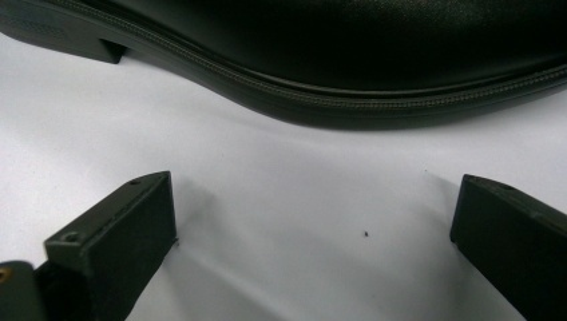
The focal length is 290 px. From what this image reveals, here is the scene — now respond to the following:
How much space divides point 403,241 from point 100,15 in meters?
0.17

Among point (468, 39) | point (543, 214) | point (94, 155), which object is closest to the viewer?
point (543, 214)

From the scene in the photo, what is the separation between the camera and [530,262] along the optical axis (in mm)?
69

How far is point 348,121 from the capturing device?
13.1 centimetres

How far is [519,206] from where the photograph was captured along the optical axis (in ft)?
0.23

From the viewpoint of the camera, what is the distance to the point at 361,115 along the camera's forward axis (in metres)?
0.13

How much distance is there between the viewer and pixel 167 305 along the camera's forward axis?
0.11 meters

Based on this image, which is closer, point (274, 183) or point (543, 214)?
point (543, 214)

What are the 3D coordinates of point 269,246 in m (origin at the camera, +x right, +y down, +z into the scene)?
(-0.006, 0.038, 0.128)

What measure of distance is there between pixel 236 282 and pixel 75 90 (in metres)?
0.13

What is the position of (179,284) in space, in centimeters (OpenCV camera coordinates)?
(-4.3, 5.2, 12.2)

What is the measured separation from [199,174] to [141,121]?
0.04 meters

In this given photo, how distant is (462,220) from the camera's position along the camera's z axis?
9.1 centimetres

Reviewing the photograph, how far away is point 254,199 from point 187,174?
3.5cm

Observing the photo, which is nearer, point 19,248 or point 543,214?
point 543,214

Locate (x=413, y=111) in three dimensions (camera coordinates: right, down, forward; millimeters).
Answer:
(56, -21, 123)

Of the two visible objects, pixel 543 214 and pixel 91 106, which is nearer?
pixel 543 214

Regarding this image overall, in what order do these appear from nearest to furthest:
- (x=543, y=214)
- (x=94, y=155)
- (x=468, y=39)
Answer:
(x=543, y=214) → (x=468, y=39) → (x=94, y=155)

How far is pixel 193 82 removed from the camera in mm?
155

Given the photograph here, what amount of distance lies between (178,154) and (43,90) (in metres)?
0.09

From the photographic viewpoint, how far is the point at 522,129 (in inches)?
5.54

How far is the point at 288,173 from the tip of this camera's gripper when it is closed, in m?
0.03

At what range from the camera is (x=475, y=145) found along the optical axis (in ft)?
0.46

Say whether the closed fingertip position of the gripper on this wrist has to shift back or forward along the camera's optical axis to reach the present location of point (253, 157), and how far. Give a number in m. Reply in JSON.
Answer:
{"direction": "forward", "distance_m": 0.028}

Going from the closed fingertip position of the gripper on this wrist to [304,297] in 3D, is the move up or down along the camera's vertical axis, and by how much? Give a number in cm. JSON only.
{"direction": "down", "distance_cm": 5.1}

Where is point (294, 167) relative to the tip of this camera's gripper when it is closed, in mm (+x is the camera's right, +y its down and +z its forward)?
(-3, -3, 26)

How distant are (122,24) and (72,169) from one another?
7.4 cm
